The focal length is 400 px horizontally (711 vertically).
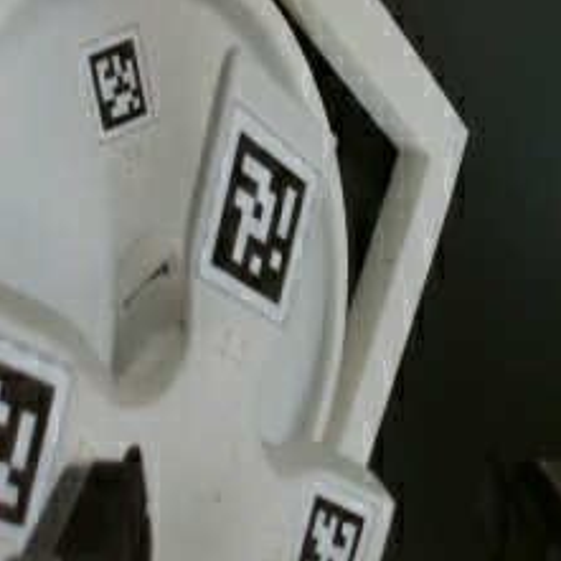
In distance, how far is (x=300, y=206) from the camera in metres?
0.105

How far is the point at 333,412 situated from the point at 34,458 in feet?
0.547

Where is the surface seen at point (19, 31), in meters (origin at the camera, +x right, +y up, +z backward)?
(-0.108, 0.058, -0.167)

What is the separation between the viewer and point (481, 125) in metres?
0.265

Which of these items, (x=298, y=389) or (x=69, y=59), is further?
(x=298, y=389)

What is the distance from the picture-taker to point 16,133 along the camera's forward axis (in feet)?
0.575

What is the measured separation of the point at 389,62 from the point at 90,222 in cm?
15.4

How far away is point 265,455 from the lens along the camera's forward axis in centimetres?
11.1

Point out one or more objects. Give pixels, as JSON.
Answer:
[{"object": "round disc", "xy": [176, 275]}]

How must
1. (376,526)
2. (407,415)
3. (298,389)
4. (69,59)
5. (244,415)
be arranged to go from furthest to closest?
(407,415) > (298,389) > (69,59) > (376,526) > (244,415)

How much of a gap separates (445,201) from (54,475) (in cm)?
20.7

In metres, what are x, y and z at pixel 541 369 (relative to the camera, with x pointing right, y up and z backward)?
(0.206, -0.039, -0.314)

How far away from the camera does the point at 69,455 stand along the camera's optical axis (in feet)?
0.307

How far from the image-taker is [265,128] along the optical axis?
9.9cm

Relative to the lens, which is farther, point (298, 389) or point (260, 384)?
point (298, 389)

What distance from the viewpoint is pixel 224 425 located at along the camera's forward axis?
4.15 inches

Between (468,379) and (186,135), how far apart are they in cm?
21.8

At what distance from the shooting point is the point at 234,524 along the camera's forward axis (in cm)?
11.0
